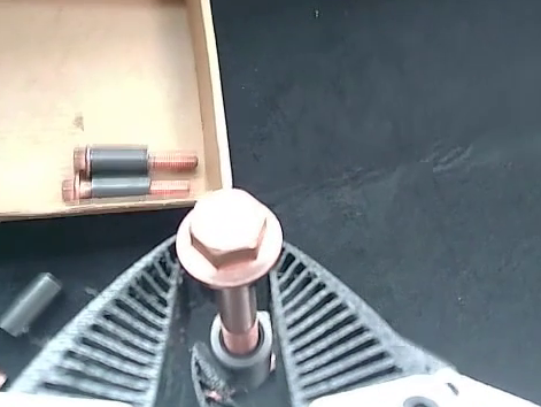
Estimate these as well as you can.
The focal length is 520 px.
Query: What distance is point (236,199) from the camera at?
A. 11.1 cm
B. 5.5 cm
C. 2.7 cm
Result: A. 11.1 cm
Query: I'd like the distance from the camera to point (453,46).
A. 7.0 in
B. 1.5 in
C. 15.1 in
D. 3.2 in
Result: C. 15.1 in
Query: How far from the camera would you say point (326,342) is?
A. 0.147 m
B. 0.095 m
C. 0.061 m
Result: B. 0.095 m
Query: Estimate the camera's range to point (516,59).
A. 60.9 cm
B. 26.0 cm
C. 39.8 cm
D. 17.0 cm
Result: C. 39.8 cm
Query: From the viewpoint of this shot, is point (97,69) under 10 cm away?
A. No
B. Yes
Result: A. No
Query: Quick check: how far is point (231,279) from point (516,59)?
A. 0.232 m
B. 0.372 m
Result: B. 0.372 m
